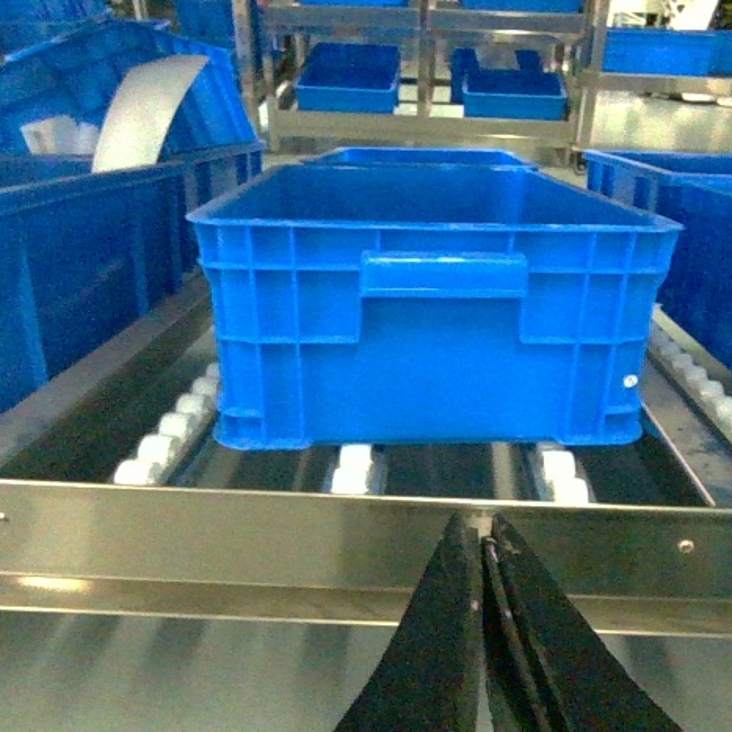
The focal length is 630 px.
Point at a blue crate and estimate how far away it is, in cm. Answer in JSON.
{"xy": [480, 315], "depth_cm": 40.7}
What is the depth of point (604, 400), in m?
0.439
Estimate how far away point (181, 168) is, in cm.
78.2
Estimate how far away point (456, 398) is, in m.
0.457
